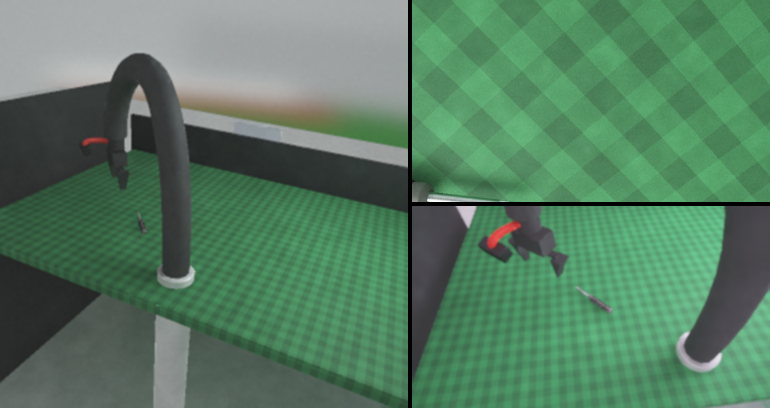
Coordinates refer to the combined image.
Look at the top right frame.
If I'm looking through this camera, how far away is pixel x=449, y=149 (millimeters)?
225 mm
What's the z-distance of pixel x=707, y=109 from the camera (millimeters)?
202 mm
Estimate the distance that separates pixel x=449, y=149 and pixel x=720, y=157. Use millimeters.
155 mm
What is the depth value of pixel x=720, y=157 (millimeters)?
211 mm
Tell me how far into the scene pixel x=521, y=28 sits, measured from the camera. Use millimeters.
196 mm
